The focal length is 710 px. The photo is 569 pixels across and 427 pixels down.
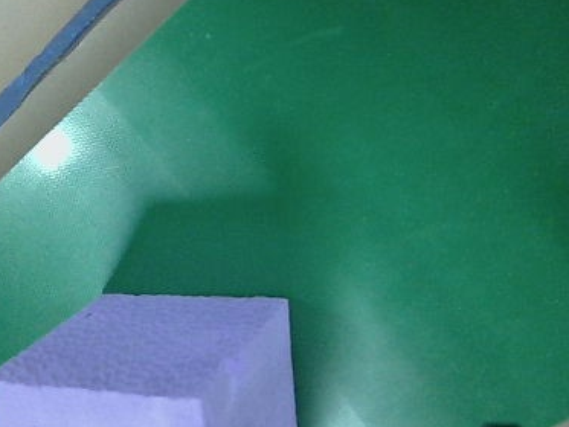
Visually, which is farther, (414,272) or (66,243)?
(66,243)

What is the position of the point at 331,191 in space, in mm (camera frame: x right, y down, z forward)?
(13, -6, 193)

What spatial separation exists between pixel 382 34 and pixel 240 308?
83 mm

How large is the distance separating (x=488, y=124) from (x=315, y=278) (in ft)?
0.202

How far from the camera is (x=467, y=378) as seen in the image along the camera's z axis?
0.196m

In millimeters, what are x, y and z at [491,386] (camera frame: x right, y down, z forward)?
(54, 46, 195)

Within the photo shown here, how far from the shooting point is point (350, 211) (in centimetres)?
19.3

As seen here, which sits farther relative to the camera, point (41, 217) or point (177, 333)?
point (41, 217)

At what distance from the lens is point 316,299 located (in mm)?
202

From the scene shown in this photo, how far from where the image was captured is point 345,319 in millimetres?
201

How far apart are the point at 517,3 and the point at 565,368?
0.092m

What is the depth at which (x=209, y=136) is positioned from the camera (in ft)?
0.642

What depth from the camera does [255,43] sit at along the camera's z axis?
0.609 ft

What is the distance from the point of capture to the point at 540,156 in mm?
179

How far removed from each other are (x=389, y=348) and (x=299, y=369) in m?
0.027

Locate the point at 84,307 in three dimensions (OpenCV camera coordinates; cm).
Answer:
(-6.1, 2.9, 21.1)

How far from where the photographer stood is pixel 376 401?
0.204 metres

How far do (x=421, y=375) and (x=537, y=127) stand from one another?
0.073m

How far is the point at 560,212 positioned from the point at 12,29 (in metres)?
0.216

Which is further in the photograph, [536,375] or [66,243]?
[66,243]

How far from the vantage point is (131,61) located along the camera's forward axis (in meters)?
0.193
